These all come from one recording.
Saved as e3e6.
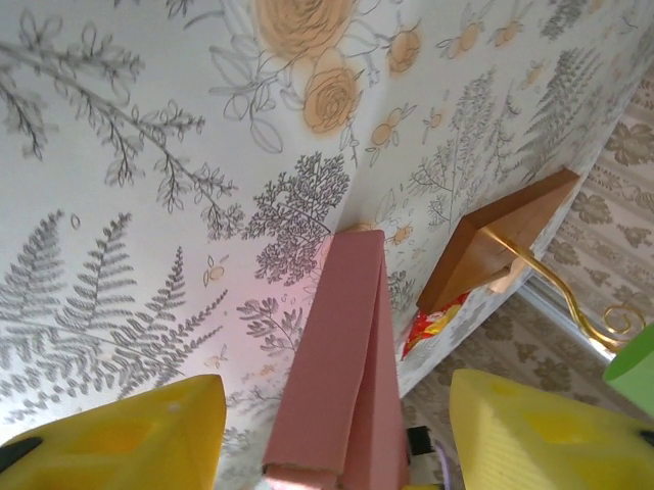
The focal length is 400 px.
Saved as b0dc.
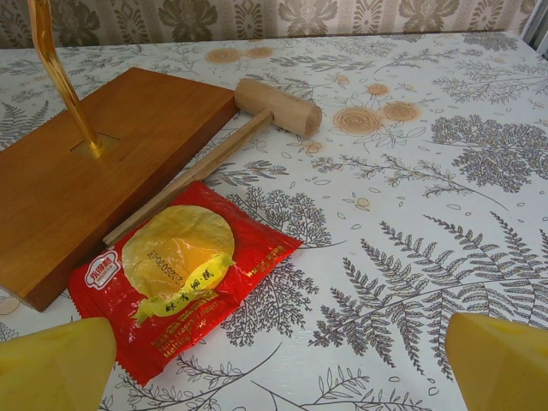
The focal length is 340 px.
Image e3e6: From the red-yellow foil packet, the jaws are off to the left as seen in the photo.
